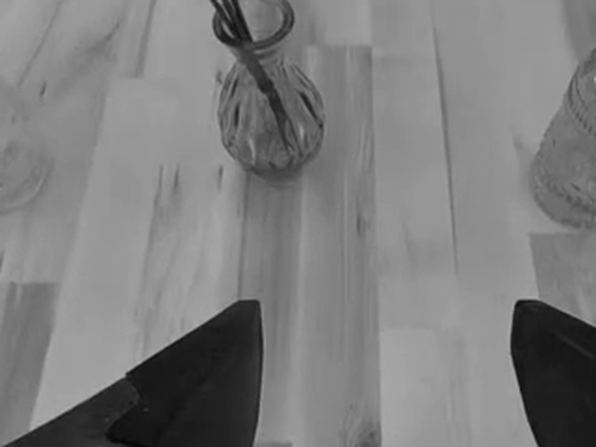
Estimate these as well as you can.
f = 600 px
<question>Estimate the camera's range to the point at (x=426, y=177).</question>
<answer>Maybe 36.4 cm.</answer>
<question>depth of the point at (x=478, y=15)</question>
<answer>I'd estimate 42.5 cm.</answer>
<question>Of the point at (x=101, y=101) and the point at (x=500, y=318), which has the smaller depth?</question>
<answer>The point at (x=500, y=318), it seems.</answer>
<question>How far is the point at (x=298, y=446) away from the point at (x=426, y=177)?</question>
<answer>Looks like 17.3 cm.</answer>
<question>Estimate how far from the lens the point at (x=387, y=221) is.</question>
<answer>It's 35.2 cm away.</answer>
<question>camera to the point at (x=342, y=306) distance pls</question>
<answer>The depth is 33.0 cm.</answer>
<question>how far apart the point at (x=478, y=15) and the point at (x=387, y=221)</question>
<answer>approx 18.2 cm</answer>
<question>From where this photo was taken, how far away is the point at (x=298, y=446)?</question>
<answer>About 29.7 cm from the camera.</answer>
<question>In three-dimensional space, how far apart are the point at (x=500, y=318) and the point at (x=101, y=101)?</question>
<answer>About 28.9 cm.</answer>
